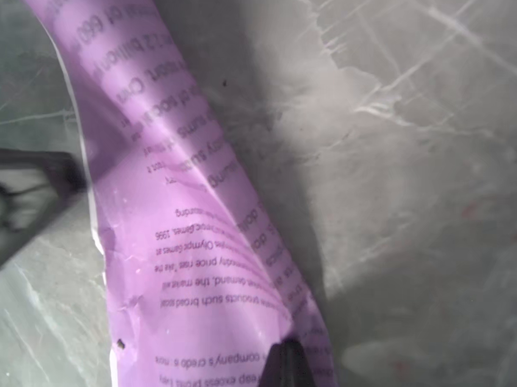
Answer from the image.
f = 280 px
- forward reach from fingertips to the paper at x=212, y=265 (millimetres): 9
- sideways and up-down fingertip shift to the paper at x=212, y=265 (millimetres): 22 left, 29 up
